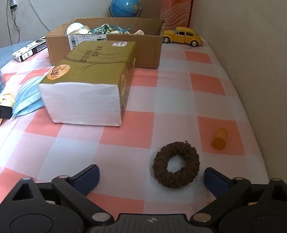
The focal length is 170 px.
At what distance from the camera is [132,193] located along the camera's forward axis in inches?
5.44

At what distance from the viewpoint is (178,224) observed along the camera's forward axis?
51 millimetres

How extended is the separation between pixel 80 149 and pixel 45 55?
1.093 feet

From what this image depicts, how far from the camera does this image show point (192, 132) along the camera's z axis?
192 mm

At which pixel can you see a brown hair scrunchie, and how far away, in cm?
[176,164], 16.0 cm

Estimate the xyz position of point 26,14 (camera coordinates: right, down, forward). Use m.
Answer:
(-1.059, -0.936, 1.061)

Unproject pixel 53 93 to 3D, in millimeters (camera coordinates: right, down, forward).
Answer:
(-98, -26, 167)

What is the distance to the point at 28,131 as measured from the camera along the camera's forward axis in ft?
0.62

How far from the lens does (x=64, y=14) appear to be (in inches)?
43.61

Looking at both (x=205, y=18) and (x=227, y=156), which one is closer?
(x=227, y=156)

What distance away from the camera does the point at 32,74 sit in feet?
0.98

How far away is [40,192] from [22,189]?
0.01 meters

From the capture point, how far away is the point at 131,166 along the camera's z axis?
0.523 ft

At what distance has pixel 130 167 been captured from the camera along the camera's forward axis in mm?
158

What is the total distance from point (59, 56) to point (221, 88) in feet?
1.01

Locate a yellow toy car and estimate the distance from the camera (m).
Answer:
[183, 36], 0.399 m

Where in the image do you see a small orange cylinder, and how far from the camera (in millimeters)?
(220, 141), 172 millimeters

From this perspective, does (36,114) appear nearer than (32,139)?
No

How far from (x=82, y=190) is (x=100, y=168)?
59mm

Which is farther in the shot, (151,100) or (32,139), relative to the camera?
(151,100)
